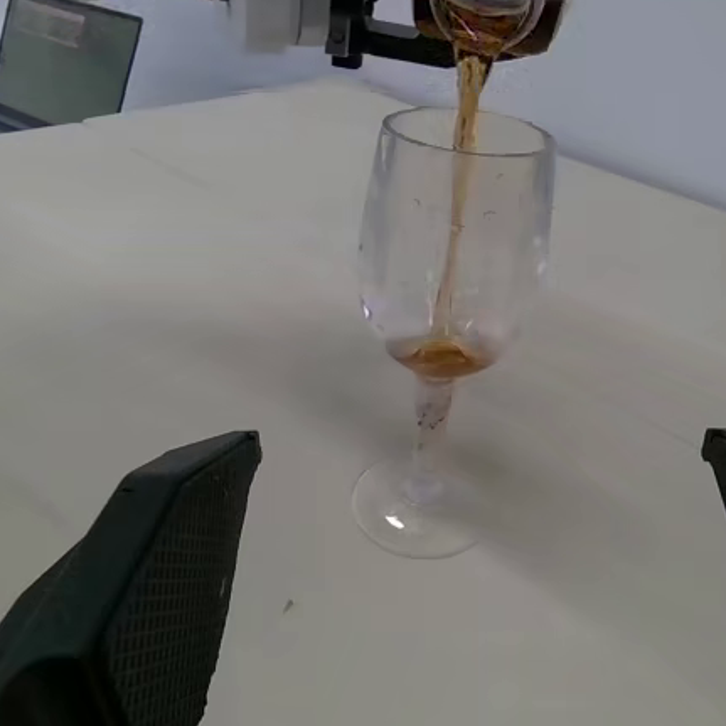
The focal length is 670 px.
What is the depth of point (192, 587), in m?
0.074
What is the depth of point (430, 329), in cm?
24.0
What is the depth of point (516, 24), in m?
0.227
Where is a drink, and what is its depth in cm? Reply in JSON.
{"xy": [437, 359], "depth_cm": 24.8}
